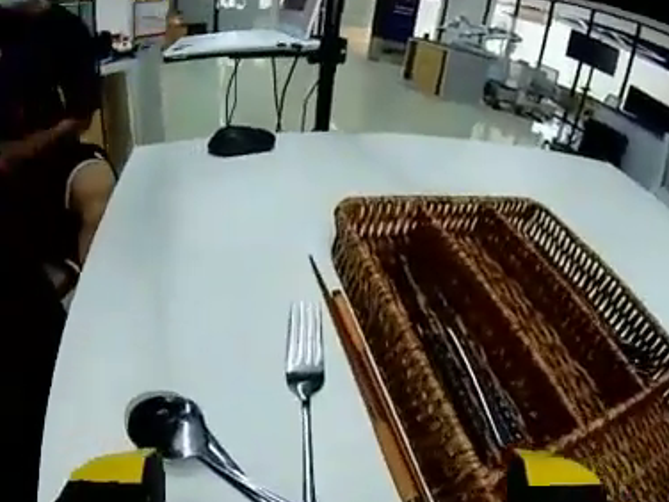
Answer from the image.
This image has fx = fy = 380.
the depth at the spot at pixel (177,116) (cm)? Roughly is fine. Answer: ~326 cm.
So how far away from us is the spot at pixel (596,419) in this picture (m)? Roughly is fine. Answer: ~0.17 m.
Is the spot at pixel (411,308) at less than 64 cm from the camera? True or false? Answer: True.
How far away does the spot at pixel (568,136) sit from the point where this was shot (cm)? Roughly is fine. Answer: ~423 cm.
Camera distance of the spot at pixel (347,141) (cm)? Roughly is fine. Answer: ~61 cm.
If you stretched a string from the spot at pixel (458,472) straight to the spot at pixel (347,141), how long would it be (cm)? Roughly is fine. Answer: ~54 cm.
